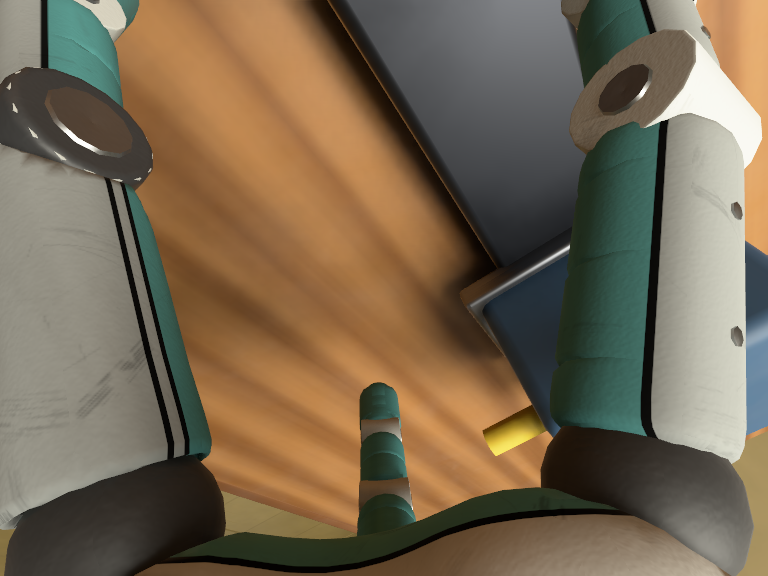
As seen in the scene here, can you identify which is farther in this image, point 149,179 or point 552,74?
point 149,179

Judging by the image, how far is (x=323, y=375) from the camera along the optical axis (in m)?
0.297

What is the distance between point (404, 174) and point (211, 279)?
0.373 feet

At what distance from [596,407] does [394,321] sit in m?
0.234

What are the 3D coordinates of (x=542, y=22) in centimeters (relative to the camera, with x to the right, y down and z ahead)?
(5.6, -9.3, 15.1)

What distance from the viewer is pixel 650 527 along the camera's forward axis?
35 millimetres

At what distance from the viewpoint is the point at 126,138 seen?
0.060m

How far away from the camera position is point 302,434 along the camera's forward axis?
1.113 ft

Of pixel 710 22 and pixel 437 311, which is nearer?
pixel 710 22

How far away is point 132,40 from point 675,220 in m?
0.179

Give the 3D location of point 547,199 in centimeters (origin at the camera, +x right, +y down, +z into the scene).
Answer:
(7.7, -4.2, 20.3)

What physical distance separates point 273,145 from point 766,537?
2.668 metres

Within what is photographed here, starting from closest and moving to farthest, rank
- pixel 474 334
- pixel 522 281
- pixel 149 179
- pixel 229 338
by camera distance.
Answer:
1. pixel 149 179
2. pixel 522 281
3. pixel 229 338
4. pixel 474 334

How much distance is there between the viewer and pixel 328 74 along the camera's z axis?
173 millimetres

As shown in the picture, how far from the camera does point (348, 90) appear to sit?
0.179 meters

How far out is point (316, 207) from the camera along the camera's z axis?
0.693ft

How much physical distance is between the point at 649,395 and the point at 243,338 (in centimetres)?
24.4

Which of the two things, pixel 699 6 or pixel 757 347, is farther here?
pixel 699 6

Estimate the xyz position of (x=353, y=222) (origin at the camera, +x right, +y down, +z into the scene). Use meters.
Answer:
(-0.016, -0.034, 0.221)

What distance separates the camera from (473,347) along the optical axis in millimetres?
313

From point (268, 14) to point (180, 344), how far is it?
0.149 metres

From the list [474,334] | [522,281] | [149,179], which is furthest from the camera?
[474,334]

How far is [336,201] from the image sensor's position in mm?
211
